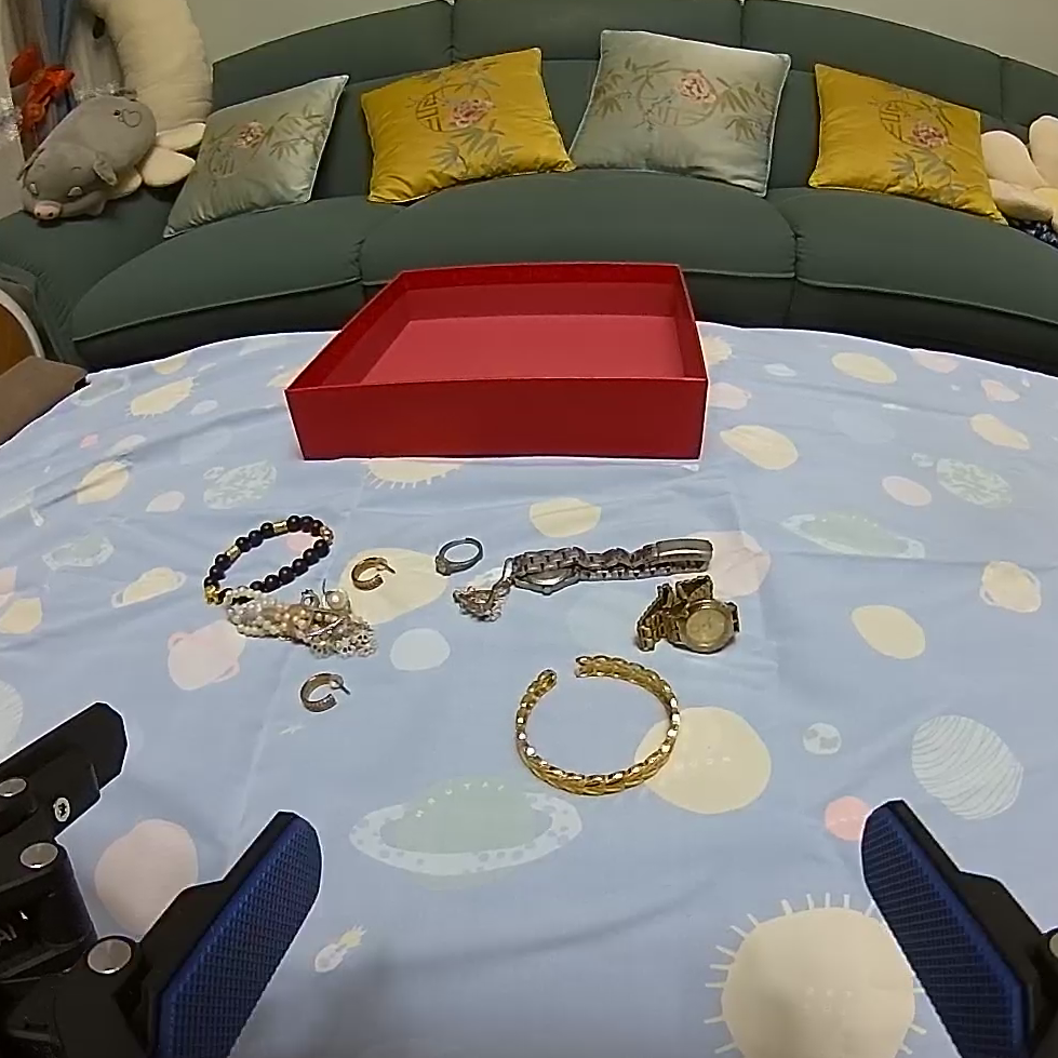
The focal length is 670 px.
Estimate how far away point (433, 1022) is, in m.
0.164
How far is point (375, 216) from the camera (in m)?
1.011
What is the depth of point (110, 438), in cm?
43.4
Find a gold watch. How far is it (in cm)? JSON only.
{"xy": [683, 614], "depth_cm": 27.7}
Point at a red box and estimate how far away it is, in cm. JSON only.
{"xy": [461, 361], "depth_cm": 47.0}
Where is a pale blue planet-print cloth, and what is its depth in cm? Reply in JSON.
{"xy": [629, 1053], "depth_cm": 15.8}
